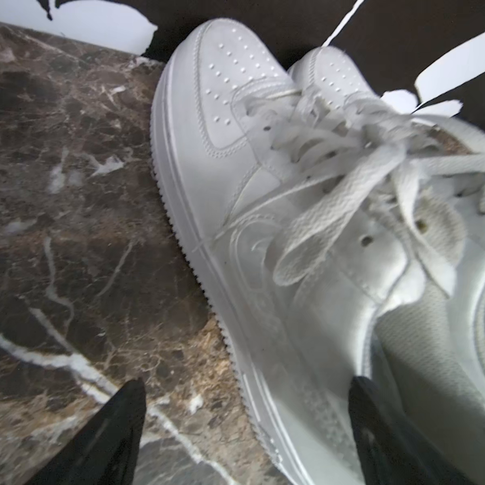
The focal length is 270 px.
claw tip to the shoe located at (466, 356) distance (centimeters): 9.6
